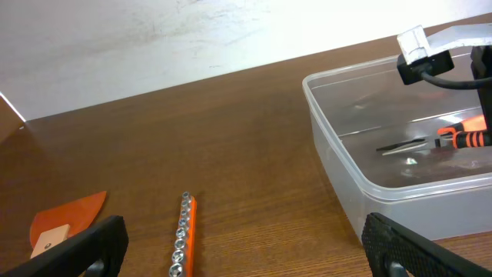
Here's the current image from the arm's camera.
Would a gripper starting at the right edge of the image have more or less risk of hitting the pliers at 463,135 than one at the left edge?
More
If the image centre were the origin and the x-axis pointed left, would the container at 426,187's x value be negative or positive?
Negative
